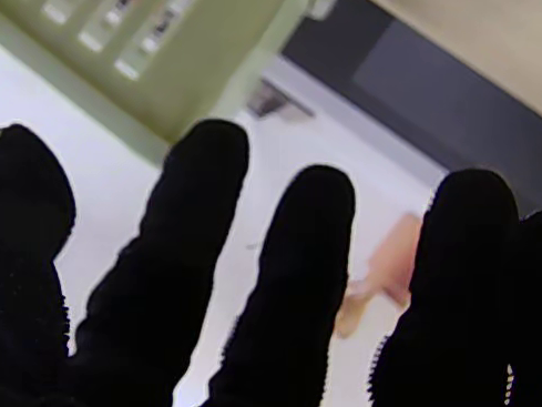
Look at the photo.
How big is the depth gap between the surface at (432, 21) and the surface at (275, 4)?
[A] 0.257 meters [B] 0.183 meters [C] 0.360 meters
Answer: A
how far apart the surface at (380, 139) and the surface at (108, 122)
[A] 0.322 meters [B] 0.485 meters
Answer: B
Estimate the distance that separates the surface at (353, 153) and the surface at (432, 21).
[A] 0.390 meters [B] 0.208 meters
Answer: B
